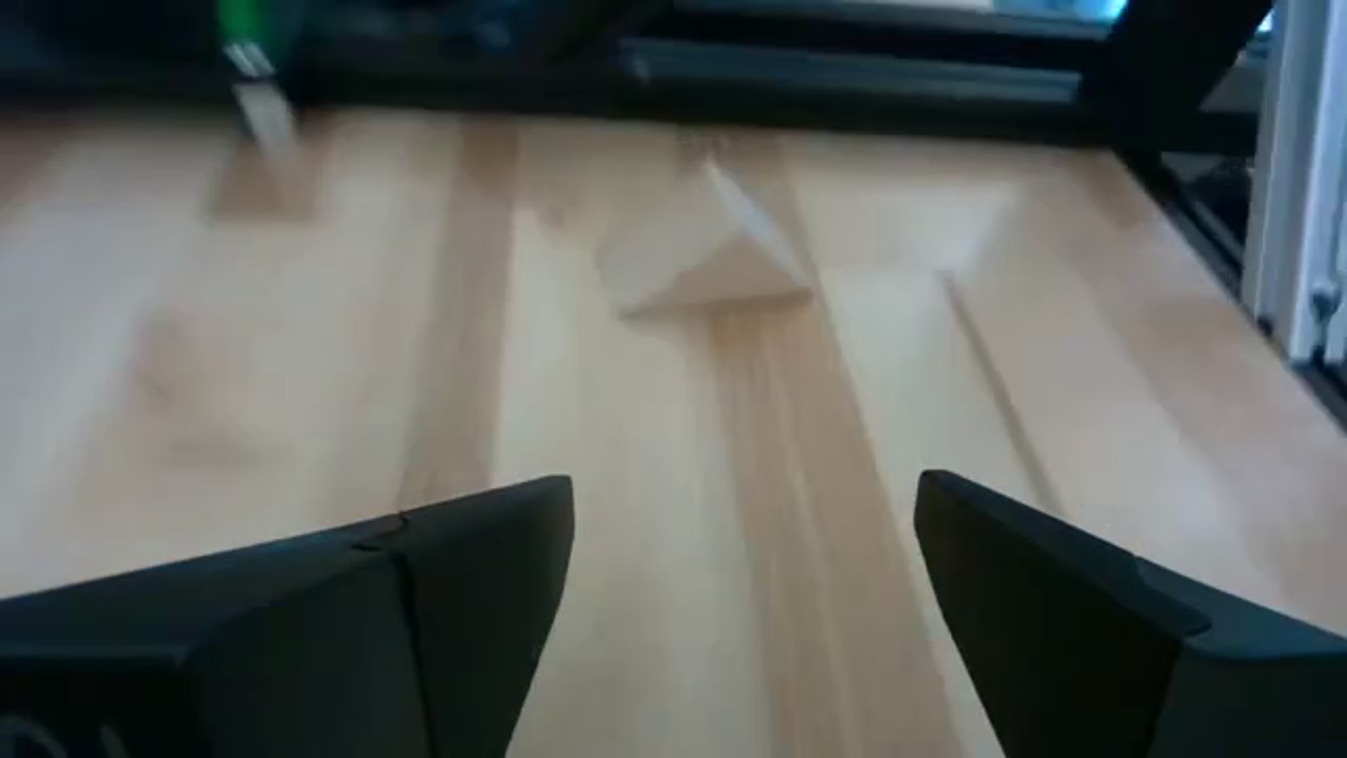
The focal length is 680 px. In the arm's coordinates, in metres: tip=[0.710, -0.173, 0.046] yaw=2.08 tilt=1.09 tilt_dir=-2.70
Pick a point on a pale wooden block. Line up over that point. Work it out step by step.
Pale wooden block: pixel (704, 253)
Going straight down, the gripper lands at: (710, 596)
Offset right in the image ≈ -0.001 m
Offset up in the image ≈ 0.099 m
Image right, in the arm's axes = (cos(yaw), sin(yaw)) = (cos(2.08), sin(2.08)) = (-0.487, 0.873)
Image up, in the arm's axes = (-sin(yaw), cos(yaw)) = (-0.873, -0.487)
Move = offset right × image right + offset up × image up = -0.001 × (-0.487, 0.873) + 0.099 × (-0.873, -0.487) = (-0.086, -0.049) m
Target = tip + move = (0.710, -0.173) + (-0.086, -0.049) = (0.624, -0.222) m
Distance to move = √((-0.086)² + (-0.049)²) = 0.099 m
Lined up already (within 0.02 m)? 0.099 ≥ 0.02, so no
